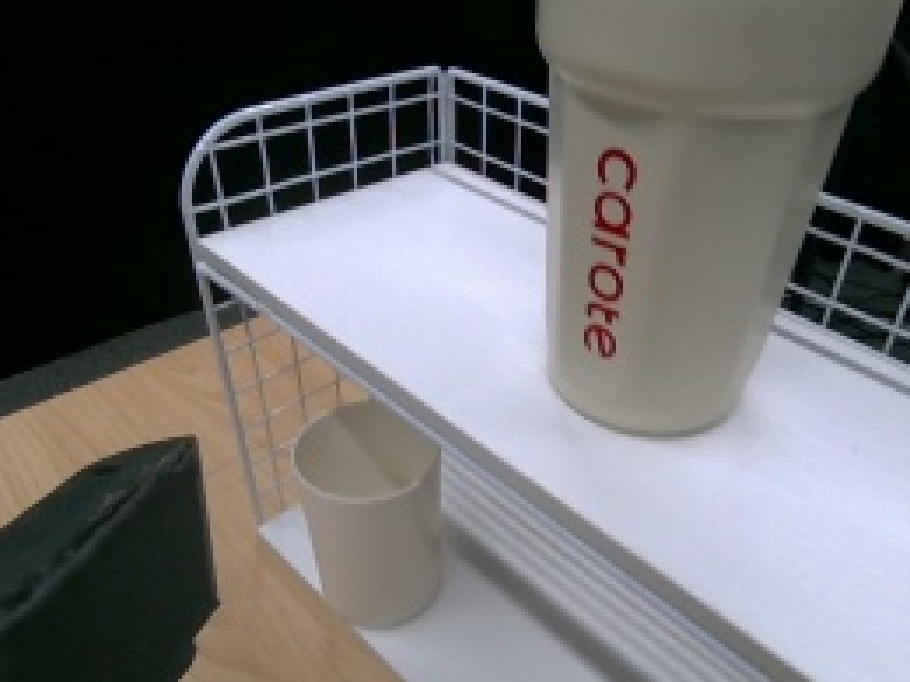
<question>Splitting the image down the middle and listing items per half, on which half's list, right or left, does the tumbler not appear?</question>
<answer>Left.</answer>
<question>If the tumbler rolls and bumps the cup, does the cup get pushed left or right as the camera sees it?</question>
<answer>Left.</answer>
